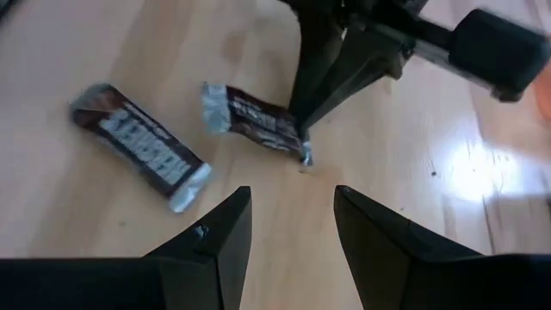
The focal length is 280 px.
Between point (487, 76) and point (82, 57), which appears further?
point (82, 57)

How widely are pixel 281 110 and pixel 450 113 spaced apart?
17.9cm

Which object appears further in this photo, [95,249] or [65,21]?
[65,21]

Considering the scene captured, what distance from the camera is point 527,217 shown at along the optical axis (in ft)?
0.79

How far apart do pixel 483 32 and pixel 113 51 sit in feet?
0.68

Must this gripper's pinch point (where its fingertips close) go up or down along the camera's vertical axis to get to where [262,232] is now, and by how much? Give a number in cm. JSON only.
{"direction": "down", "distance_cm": 2.8}

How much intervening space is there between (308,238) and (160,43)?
0.538ft

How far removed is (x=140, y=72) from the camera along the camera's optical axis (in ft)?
0.59

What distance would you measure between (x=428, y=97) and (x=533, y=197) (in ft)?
0.43

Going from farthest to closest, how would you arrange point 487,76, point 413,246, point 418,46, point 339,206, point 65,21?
point 65,21
point 418,46
point 487,76
point 339,206
point 413,246

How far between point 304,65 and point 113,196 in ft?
0.45

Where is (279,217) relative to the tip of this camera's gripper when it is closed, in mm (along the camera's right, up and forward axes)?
(-7, -21, 65)

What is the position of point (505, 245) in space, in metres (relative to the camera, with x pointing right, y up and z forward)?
(0.184, -0.073, 0.221)

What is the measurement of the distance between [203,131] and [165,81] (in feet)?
0.14

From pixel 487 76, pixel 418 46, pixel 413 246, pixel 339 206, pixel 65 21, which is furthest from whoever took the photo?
pixel 65 21

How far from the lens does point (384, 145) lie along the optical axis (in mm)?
222

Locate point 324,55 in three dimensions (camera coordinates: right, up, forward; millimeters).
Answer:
(32, 63, 179)

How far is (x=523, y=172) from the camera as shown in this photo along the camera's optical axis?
0.26 meters

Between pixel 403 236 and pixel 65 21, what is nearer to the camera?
pixel 403 236

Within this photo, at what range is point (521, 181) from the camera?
0.840 ft

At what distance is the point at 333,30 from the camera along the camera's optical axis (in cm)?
17.4

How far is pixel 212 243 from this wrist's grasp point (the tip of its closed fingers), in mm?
52

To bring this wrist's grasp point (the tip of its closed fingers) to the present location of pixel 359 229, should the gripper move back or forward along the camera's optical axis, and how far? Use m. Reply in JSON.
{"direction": "back", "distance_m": 0.023}

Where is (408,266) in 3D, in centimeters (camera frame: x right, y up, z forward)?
(3.0, -2.5, 6.2)

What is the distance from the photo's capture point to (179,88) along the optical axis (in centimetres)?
18.5

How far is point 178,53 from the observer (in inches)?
7.69

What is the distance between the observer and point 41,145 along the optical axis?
0.485ft
